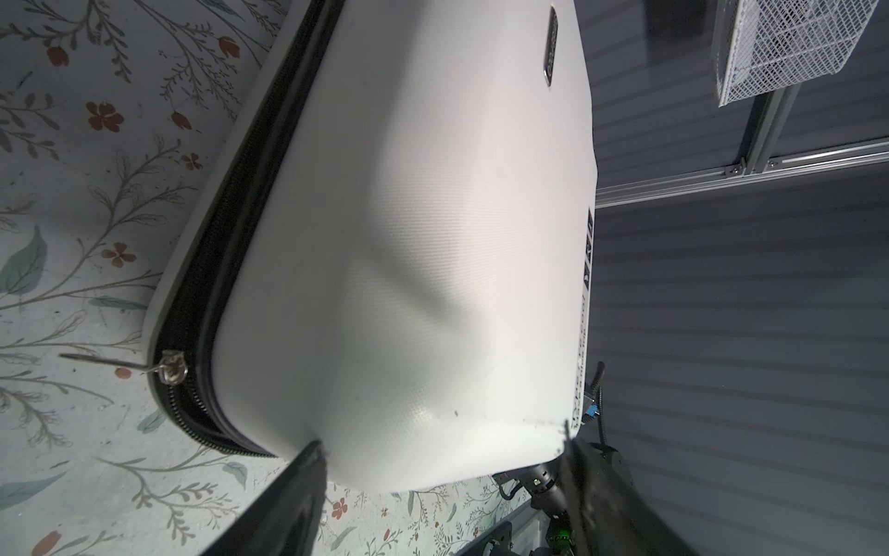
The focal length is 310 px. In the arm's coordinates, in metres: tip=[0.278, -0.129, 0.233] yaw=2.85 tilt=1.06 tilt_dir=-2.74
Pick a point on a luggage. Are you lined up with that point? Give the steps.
Luggage: at (403, 215)
Spot straight below the gripper: (188, 381)
Error right in the image: about -0.012 m, ignoring height (the point only appears right of the landing spot because of the viewpoint)
Error up in the image: about 0.070 m
Image right, in the arm's axes = (cos(yaw), sin(yaw)) = (cos(2.85), sin(2.85)) = (-0.958, 0.287)
Image up, in the arm's axes = (-sin(yaw), cos(yaw)) = (-0.287, -0.958)
Move = error right * image right + error up * image up = -0.012 * (-0.958, 0.287) + 0.070 * (-0.287, -0.958) = (-0.009, -0.071) m
Goal = tip + move = (0.278, -0.129) + (-0.009, -0.071) = (0.269, -0.200) m
Length of the move = sqrt((-0.009)^2 + (-0.071)^2) = 0.072 m
Lined up (within 0.02 m)? 0.072 >= 0.02, so no
